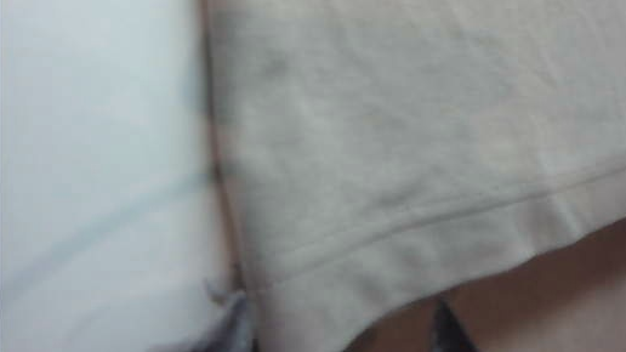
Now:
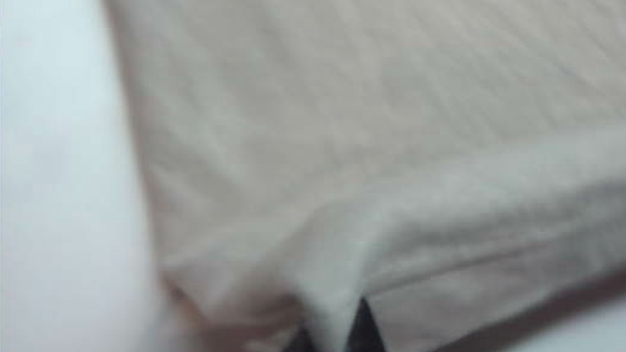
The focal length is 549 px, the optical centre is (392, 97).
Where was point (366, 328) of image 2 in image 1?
on the gripper
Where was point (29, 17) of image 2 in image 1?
out of view
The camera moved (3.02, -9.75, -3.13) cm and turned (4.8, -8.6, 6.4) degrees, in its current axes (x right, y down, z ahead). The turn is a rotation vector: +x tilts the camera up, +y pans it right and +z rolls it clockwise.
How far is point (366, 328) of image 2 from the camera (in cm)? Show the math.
Match in image 1: it moves with the camera, so can't triangulate
Depth by eye ≈ 8.7 cm
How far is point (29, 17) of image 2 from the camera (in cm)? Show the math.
Match in image 1: out of view, so can't triangulate
Depth by eye ≈ 17.2 cm
